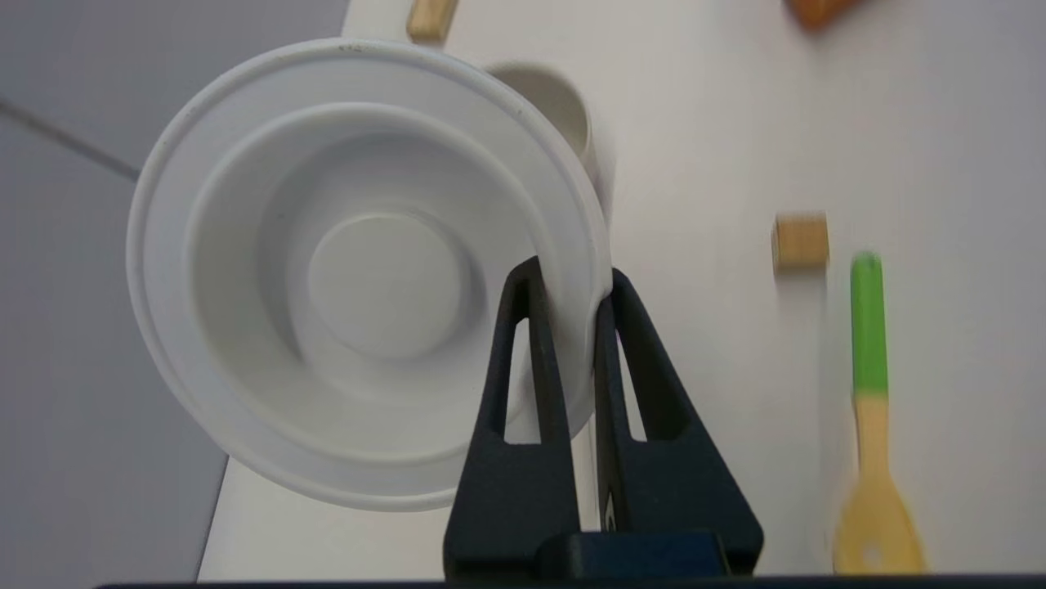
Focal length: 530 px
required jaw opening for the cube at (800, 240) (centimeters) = 3.1
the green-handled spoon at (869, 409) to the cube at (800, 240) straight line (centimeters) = 10.0
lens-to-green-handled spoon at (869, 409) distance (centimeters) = 27.6
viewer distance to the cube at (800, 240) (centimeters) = 30.9
